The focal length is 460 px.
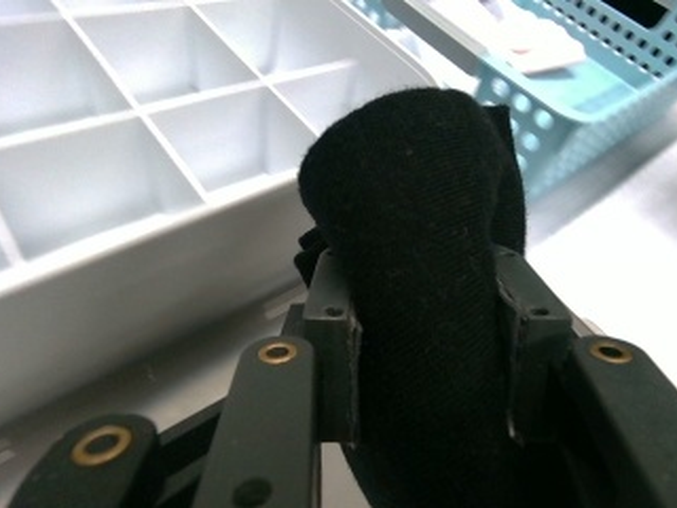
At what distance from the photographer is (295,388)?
6.2cm

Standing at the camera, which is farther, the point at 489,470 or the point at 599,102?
the point at 599,102

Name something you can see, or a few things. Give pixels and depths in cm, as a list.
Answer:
- rolled black sock (413,263): 7.8 cm

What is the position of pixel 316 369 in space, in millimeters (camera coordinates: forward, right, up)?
(68, -3, -17)

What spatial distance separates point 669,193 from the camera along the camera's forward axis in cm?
33.5

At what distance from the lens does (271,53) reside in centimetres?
31.3

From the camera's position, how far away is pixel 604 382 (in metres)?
0.059

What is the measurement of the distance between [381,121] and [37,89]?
0.234 metres

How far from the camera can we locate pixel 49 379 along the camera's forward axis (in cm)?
16.2

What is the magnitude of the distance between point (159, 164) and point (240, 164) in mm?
57

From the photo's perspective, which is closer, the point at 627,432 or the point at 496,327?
the point at 627,432

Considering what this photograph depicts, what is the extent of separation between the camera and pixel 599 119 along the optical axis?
0.733ft

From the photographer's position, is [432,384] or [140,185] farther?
[140,185]

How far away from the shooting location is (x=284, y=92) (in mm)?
237

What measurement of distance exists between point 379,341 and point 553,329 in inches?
1.11

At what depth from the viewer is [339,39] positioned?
259 millimetres

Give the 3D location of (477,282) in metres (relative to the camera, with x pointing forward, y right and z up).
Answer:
(0.079, 0.024, -0.005)

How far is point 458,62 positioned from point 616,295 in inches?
6.48
